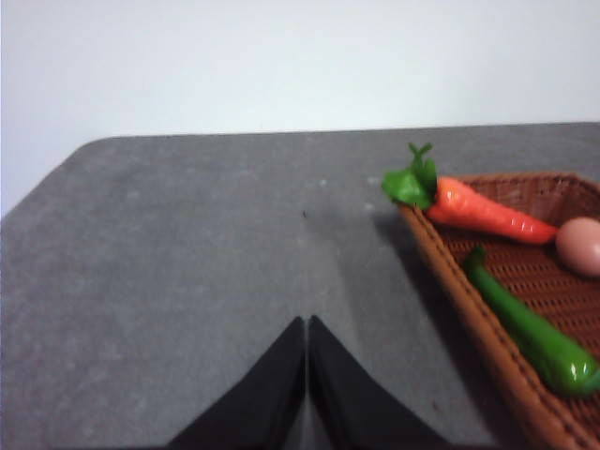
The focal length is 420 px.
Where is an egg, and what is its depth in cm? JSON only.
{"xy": [577, 236], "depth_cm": 35.8}
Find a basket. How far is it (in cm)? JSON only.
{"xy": [553, 421], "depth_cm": 19.8}
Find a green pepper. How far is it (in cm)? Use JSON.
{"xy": [565, 366], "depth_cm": 25.5}
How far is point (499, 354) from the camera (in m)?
0.236
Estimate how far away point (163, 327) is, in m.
0.346
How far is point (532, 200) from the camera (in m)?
0.436
